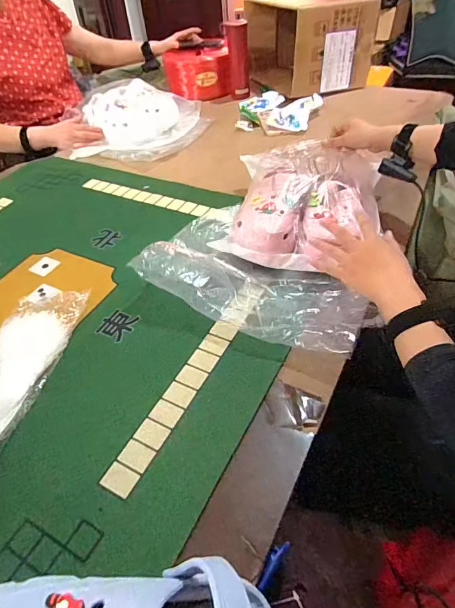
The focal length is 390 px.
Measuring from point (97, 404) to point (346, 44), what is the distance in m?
1.244

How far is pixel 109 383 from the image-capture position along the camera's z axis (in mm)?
553

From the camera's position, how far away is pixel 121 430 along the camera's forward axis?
50.2 cm

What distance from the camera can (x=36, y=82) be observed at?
3.997ft

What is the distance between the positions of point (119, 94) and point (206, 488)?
1.083 meters

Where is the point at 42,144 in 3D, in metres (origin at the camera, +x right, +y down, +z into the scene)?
(-0.538, -0.463, 1.134)

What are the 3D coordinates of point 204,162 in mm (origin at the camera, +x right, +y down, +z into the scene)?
(-61, -383, 1056)

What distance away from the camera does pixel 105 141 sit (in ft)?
3.567

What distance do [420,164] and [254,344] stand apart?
47.0cm

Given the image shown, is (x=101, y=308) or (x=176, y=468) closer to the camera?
(x=176, y=468)

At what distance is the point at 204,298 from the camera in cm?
59.7

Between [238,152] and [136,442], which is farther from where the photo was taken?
[238,152]

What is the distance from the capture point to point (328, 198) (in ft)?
2.143

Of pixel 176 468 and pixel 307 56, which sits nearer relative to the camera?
pixel 176 468

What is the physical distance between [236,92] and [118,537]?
1311mm

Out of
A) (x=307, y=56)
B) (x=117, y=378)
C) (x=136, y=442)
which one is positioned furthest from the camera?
(x=307, y=56)

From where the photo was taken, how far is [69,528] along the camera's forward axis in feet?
1.393

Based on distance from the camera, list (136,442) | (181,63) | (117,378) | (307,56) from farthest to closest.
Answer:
(181,63) → (307,56) → (117,378) → (136,442)

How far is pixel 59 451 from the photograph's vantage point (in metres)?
0.487

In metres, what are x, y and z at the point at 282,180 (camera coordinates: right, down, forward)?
(0.095, -0.213, 0.675)

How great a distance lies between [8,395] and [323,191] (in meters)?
0.555

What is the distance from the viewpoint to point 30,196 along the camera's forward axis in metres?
0.927

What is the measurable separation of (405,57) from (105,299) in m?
2.301
